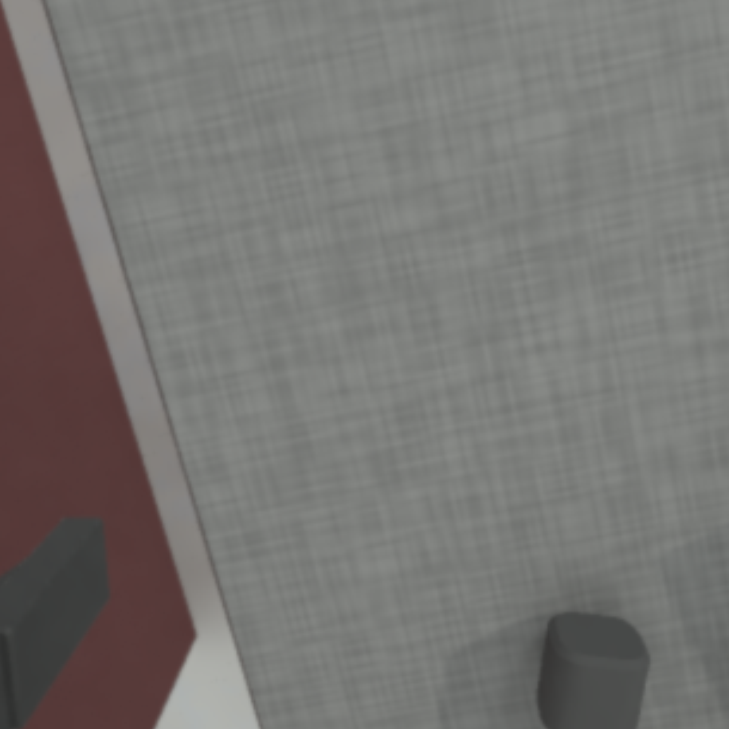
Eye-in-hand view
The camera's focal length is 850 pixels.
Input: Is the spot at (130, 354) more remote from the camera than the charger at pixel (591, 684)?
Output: Yes
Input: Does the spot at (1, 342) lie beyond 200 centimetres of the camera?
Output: No
